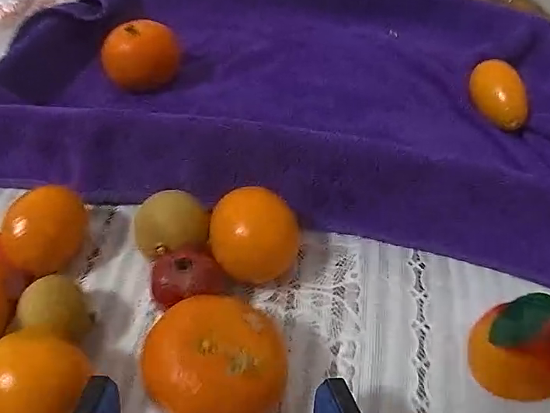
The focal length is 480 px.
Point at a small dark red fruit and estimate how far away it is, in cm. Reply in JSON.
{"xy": [186, 278], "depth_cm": 14.9}
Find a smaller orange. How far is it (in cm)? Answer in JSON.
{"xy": [35, 383], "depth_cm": 12.2}
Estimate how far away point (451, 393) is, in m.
0.14
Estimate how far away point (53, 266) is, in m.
0.17
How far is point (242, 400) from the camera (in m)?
0.12
